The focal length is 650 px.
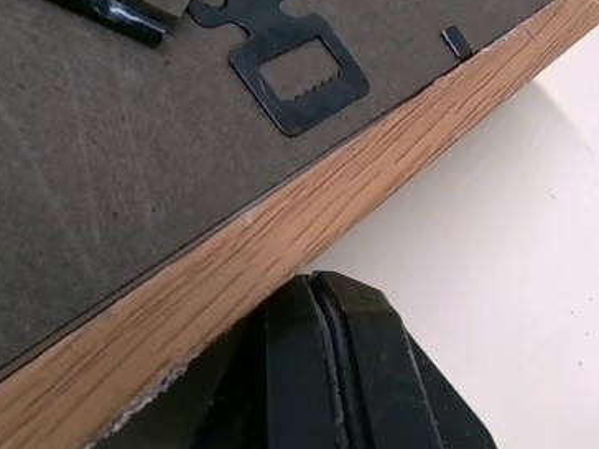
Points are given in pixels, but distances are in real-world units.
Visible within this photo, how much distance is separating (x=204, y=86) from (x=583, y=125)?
4.86 inches

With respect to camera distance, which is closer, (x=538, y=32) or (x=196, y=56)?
(x=196, y=56)

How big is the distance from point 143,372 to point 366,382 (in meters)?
0.02

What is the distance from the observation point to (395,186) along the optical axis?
0.325 ft

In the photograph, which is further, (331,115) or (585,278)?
(585,278)

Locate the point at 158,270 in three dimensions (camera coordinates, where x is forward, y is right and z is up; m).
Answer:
(0.073, -0.016, -0.005)

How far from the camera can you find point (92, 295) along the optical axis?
2.73 inches

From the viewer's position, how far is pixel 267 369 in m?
0.07

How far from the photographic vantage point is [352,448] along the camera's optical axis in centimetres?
6.3

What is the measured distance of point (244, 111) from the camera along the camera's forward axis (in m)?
0.09

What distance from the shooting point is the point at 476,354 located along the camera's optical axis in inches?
4.89

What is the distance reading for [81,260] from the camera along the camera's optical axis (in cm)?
7.0

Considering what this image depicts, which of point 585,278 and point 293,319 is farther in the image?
point 585,278

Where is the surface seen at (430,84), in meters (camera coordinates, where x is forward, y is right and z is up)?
(0.115, 0.023, 0.024)

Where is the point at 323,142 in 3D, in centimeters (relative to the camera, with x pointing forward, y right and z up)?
(9.7, 0.3, 1.2)

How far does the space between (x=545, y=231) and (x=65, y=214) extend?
112 mm

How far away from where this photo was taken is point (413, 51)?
4.60 inches

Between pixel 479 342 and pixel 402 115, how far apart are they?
48 millimetres

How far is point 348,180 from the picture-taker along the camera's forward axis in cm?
9.3

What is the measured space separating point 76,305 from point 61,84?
0.096ft

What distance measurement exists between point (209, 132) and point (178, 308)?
0.03 metres
